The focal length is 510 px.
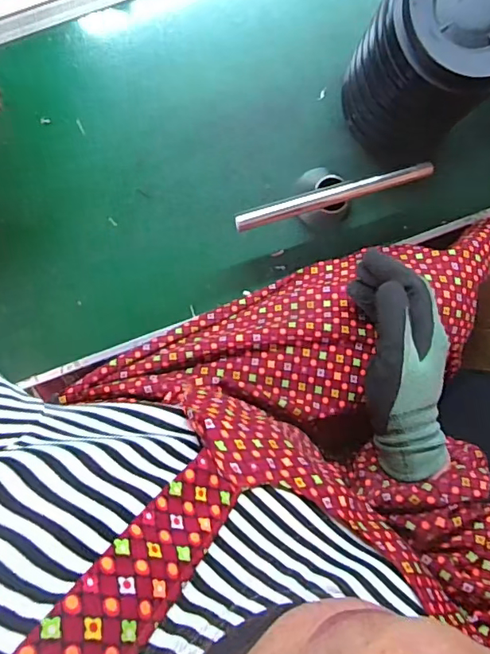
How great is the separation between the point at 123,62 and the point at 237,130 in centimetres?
13.4

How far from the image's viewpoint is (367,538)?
1.064ft

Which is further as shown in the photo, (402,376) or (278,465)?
(402,376)

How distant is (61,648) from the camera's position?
17.2 cm

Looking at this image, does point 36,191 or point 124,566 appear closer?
point 124,566

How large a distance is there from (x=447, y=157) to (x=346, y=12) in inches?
7.40

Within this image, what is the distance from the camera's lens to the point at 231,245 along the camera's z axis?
0.56 metres

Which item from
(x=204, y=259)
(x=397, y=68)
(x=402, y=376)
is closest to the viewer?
(x=402, y=376)

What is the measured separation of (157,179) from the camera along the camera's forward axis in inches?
21.26

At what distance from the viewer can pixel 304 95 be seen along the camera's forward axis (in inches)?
21.36

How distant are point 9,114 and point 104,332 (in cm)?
24.3

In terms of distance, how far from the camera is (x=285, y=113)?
1.779 feet

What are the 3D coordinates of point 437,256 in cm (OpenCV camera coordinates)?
(19.0, -7.0, 50.5)

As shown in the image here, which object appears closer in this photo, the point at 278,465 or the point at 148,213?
the point at 278,465

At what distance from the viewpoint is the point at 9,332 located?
55.4 centimetres

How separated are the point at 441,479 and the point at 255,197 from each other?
331 mm

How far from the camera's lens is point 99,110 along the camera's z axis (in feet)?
1.74

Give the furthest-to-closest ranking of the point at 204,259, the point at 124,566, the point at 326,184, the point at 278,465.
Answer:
the point at 204,259 > the point at 326,184 > the point at 278,465 > the point at 124,566

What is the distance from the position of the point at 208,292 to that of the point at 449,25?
0.33 meters

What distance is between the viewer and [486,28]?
397mm

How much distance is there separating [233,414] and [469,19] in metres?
0.35

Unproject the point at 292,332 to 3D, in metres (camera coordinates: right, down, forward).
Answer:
(0.044, 0.005, 0.472)

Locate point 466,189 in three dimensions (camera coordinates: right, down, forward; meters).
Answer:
(0.249, -0.154, 0.574)
